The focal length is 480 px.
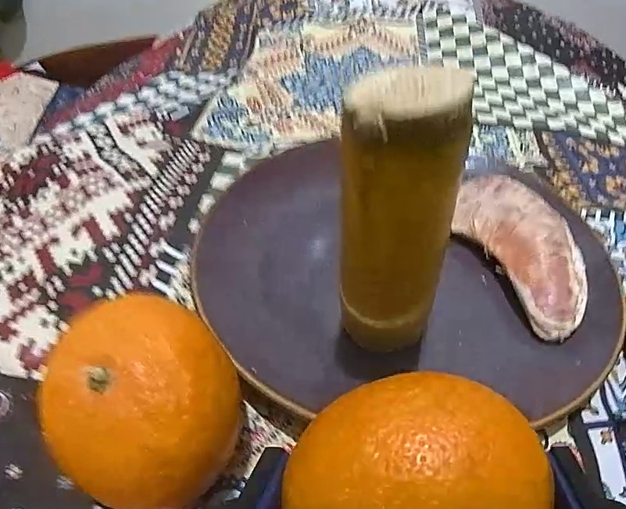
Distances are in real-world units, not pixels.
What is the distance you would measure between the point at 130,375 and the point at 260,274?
0.304ft

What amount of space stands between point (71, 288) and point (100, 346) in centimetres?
8.7

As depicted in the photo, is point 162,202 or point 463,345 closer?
point 463,345

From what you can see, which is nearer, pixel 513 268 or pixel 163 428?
pixel 163 428

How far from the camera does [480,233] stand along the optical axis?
219 mm

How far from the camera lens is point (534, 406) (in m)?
0.149

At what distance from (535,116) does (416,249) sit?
28.7 cm

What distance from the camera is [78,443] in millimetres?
115

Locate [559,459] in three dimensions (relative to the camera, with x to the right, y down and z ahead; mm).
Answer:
(55, 46, 92)

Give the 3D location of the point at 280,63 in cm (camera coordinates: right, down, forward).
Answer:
(-3.6, -17.3, 41.3)

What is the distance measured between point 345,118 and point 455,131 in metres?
0.026

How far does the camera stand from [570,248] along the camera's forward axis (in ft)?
0.653

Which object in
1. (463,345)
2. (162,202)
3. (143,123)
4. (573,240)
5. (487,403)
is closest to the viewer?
(487,403)

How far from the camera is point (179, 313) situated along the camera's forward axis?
14.3 centimetres

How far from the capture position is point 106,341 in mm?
127

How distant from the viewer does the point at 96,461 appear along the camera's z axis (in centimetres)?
11.4

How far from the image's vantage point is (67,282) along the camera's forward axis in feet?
0.653

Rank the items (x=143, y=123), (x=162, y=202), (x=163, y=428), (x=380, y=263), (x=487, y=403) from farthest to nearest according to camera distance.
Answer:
1. (x=143, y=123)
2. (x=162, y=202)
3. (x=380, y=263)
4. (x=163, y=428)
5. (x=487, y=403)

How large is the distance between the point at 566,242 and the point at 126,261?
203mm

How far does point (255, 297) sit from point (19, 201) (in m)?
0.166

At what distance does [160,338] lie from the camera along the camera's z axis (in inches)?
5.14

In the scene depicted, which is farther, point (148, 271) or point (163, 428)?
point (148, 271)

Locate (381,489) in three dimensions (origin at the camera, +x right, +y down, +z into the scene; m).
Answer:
(0.012, 0.044, 0.082)
